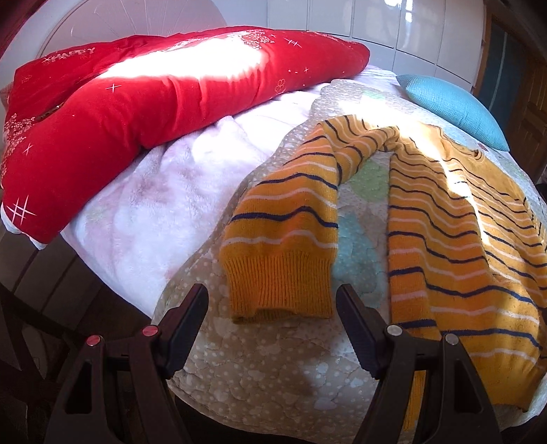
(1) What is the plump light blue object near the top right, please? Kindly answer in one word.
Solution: Pillow
(2) From the camera, how far is the quilt @ (261,373), in mm?
Solution: 121 mm
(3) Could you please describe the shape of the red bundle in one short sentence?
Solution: It is a long, puffy roll.
(4) Which is the far one, point (231,323) or point (453,192)?
Solution: point (453,192)
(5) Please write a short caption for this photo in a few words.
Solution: Gripper above a bed with clothing
